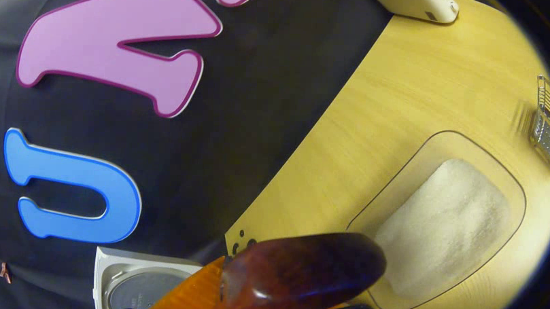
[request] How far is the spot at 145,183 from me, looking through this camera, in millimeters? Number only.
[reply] 362
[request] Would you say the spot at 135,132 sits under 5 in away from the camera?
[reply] Nope.
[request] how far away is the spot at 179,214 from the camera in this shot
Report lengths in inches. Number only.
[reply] 18.5
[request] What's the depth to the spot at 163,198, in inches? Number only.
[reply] 16.2
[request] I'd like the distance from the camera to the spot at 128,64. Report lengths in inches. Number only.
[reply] 8.9
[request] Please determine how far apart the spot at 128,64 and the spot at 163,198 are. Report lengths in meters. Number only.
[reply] 0.317
